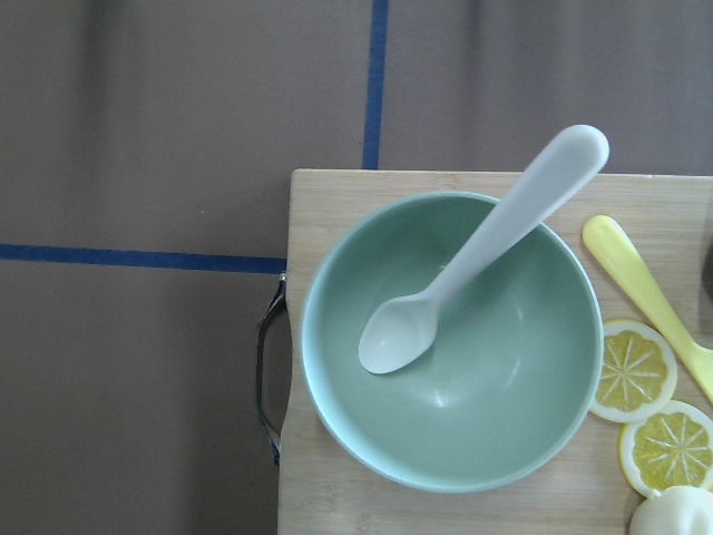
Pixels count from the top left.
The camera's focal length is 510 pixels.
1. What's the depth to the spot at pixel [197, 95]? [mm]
333
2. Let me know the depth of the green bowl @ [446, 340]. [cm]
28.5
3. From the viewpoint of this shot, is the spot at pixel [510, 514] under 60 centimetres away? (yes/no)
yes
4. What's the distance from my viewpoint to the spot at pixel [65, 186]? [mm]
337
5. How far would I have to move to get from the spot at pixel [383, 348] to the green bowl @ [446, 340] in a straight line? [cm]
3.6
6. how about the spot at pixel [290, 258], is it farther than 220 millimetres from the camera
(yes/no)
yes
